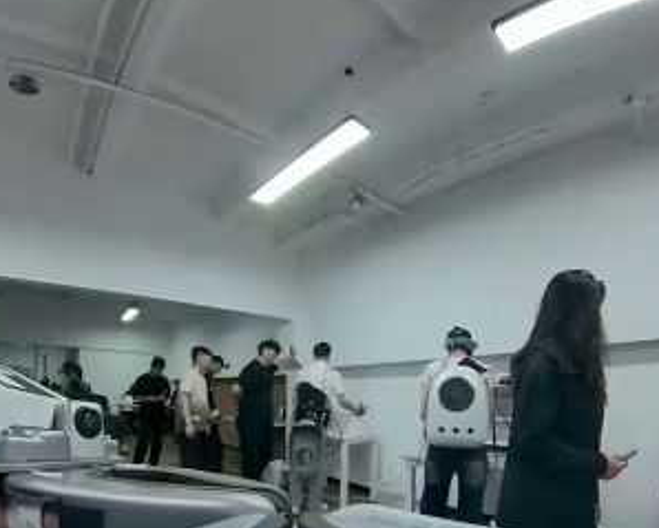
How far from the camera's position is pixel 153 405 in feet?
10.75

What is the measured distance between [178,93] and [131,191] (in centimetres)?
133.7

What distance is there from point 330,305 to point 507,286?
2.13m

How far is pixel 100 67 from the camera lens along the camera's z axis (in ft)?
6.93

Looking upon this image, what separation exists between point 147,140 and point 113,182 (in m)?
0.69

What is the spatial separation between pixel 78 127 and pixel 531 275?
157.83 inches

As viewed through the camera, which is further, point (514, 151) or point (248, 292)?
point (248, 292)

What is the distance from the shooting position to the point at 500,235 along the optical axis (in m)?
2.86

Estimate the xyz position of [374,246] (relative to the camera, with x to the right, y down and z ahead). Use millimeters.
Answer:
(514, -206, 3848)

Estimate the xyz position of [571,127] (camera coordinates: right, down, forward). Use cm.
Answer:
(191.0, -116.2, 240.2)

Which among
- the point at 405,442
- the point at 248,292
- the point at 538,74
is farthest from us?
the point at 248,292

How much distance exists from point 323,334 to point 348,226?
4.576 ft

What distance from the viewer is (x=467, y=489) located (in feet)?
4.91

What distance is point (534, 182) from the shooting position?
107.45 inches

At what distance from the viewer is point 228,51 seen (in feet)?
7.35

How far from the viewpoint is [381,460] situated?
126.25 inches

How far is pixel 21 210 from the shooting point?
2.45m

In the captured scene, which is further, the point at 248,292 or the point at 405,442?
the point at 248,292

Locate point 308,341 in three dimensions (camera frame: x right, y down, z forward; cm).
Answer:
(-27.4, 102.5, 434.5)

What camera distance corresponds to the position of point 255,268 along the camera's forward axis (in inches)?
163.79

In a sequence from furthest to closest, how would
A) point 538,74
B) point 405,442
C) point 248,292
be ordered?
point 248,292
point 405,442
point 538,74

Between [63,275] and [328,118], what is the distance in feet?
9.00

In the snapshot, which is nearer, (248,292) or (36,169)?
(36,169)
